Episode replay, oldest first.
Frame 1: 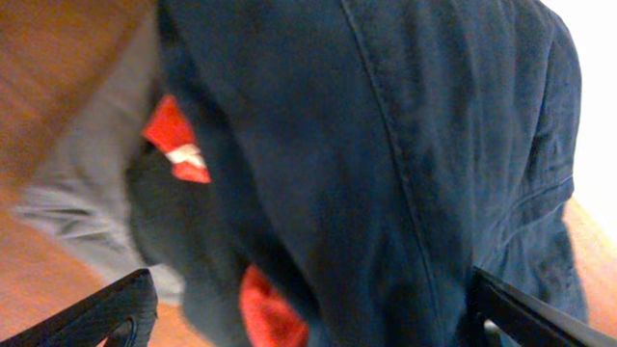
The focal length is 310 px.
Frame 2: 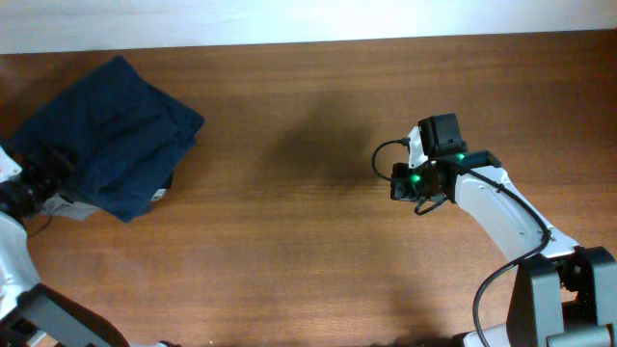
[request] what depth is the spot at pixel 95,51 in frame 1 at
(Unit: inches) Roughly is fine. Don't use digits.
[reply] eight inches
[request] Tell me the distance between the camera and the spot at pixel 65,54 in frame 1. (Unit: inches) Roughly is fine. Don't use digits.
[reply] eight inches
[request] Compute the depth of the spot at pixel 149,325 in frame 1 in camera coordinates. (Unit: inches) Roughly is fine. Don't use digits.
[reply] four inches
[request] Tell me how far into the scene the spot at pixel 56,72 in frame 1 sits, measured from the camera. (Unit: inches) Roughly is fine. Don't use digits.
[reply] eight inches
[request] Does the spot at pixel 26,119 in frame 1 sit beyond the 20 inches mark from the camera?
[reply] nope
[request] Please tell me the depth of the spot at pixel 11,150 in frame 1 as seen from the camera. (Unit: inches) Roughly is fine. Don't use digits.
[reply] seven inches
